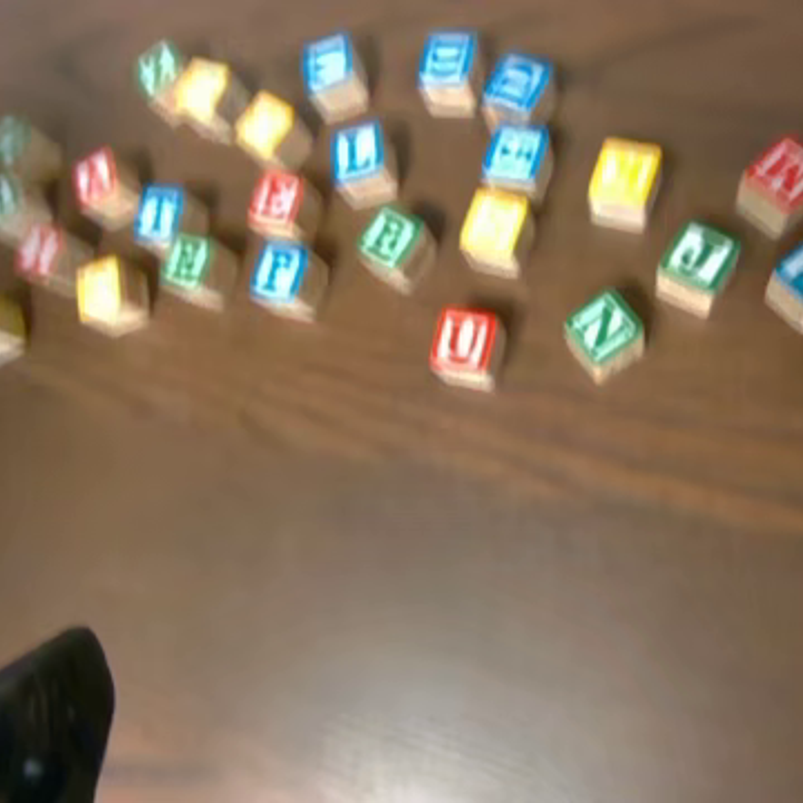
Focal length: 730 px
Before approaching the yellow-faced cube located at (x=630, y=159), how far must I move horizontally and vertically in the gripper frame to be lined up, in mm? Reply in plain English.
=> It's 89 mm to the right and 29 mm up.
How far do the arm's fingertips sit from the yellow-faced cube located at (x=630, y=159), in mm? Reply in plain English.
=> That's about 330 mm.
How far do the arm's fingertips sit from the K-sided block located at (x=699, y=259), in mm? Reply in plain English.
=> That's about 299 mm.
